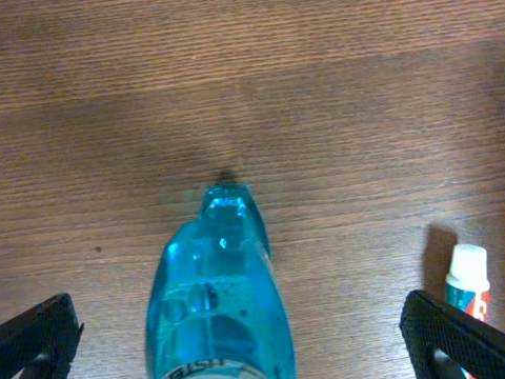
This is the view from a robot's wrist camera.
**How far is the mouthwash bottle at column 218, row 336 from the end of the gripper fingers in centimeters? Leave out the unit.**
2.0

